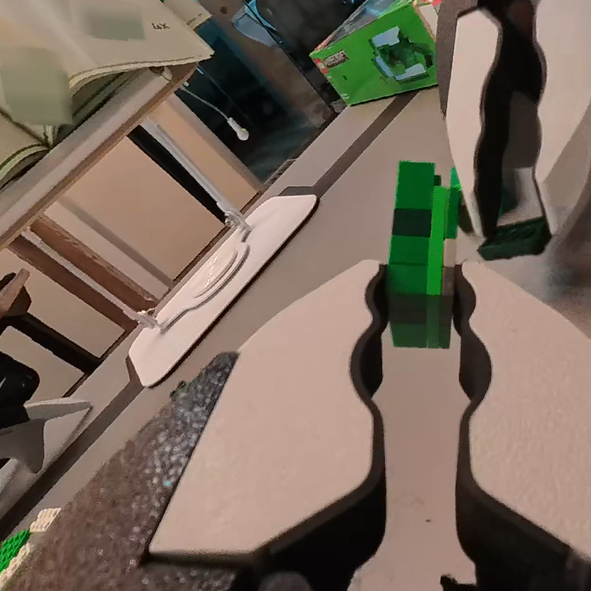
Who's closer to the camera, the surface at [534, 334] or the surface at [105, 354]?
The surface at [534, 334].

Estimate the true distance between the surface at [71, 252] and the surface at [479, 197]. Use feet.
About 8.1 feet.

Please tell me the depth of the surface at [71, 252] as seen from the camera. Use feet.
About 8.1 feet.

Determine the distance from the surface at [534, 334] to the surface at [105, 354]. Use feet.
About 13.2 feet.

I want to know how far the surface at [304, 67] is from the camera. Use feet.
About 11.3 feet.

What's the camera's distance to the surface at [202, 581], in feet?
About 0.2 feet.

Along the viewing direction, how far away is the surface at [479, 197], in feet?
About 0.7 feet.

